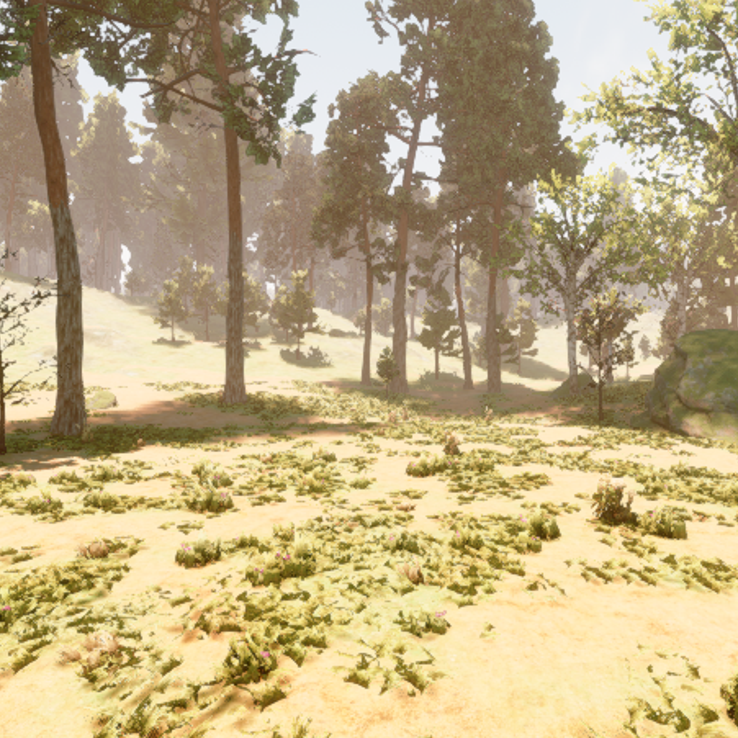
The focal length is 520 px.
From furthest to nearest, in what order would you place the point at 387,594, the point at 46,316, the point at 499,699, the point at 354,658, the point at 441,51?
the point at 46,316
the point at 441,51
the point at 387,594
the point at 354,658
the point at 499,699

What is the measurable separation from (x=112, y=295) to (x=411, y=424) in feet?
211

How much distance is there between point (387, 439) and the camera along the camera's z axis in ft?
61.1

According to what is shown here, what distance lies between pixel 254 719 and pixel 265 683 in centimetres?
31

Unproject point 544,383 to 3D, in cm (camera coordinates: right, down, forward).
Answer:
(1814, 161, 5372)

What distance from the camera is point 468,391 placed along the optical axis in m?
43.1

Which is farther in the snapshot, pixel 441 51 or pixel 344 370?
pixel 344 370

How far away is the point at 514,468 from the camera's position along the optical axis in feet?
44.9

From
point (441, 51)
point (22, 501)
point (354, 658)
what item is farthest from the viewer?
point (441, 51)

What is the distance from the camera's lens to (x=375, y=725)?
4006 mm

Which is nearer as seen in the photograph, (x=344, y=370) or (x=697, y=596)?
(x=697, y=596)

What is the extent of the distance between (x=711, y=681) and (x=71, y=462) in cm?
1478

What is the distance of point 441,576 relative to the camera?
6626 millimetres

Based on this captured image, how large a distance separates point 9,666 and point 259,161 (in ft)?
84.9

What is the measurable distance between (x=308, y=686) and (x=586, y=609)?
11.0 ft

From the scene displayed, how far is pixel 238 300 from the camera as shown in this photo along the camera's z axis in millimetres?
29300

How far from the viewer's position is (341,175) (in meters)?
43.4

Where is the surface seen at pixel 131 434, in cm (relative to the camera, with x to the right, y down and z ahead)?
(-914, 257, 2032)

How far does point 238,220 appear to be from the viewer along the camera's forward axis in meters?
28.8

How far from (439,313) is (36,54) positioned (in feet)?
113

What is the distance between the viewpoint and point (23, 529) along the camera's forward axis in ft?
28.4

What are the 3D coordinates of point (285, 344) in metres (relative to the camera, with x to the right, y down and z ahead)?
(-9.18, -2.61, 58.35)

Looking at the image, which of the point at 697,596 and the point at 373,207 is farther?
the point at 373,207
